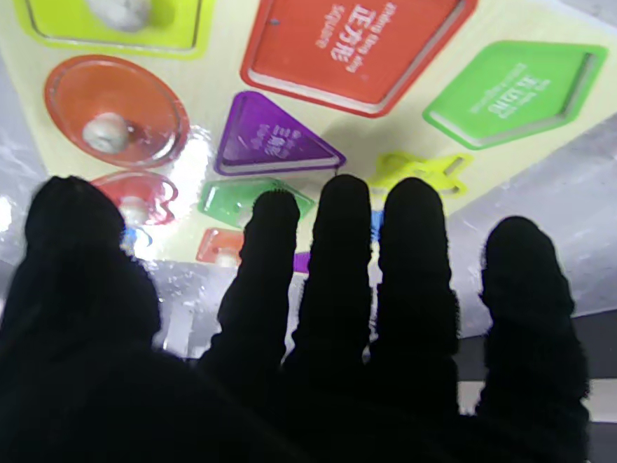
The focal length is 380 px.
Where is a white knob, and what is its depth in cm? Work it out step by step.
Position in the image: (107, 132)
Opposite edges: (101, 151), (111, 113)
Size in pixels = √((111 - 101)² + (151 - 113)²) = 39 px
Real size ≈ 1.3 cm
Depth = focal length × real size / size in pixels = 380 × 1.3 / 39 = 12.7 cm
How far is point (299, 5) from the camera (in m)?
0.09
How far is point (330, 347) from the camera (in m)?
0.10
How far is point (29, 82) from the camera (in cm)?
11.6
